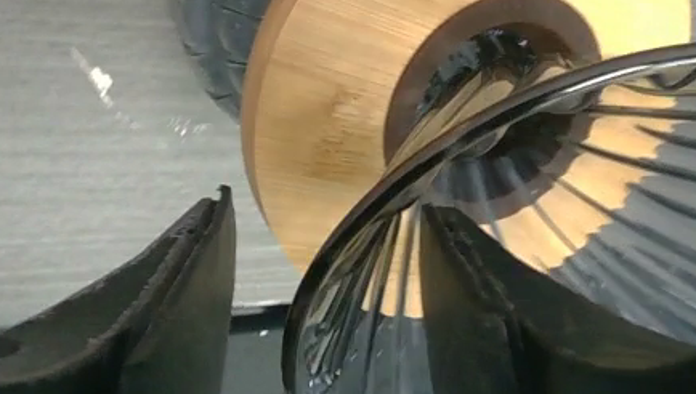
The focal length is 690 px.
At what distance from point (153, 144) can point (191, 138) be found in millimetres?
14

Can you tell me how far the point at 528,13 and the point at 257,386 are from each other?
0.749 ft

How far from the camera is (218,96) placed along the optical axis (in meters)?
0.25

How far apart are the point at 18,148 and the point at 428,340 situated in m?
0.17

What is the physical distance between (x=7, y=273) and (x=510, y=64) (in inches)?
7.69

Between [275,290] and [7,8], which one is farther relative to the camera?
[275,290]

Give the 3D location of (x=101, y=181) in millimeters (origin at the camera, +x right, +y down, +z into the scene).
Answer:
(-88, -6, 248)

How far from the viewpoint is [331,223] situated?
15.9 centimetres

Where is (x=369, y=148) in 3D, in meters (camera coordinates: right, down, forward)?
(0.005, -0.011, 0.154)

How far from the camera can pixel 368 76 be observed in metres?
0.14

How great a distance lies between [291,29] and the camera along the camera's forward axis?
13.3 cm

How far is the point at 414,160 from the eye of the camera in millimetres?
117

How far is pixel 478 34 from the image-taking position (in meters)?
0.15

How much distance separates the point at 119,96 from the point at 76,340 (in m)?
0.18

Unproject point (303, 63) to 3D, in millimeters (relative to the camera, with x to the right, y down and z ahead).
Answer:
(-9, -27, 138)

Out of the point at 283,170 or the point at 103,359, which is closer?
the point at 103,359

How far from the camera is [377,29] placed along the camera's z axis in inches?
5.52

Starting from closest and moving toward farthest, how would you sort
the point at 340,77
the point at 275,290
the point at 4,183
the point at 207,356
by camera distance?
the point at 207,356
the point at 340,77
the point at 4,183
the point at 275,290

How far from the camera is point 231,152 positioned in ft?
0.86

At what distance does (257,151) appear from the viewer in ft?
0.47

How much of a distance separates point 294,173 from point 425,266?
0.04m

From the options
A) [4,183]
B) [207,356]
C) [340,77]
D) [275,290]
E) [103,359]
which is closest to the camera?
[103,359]

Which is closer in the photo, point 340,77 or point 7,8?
point 340,77
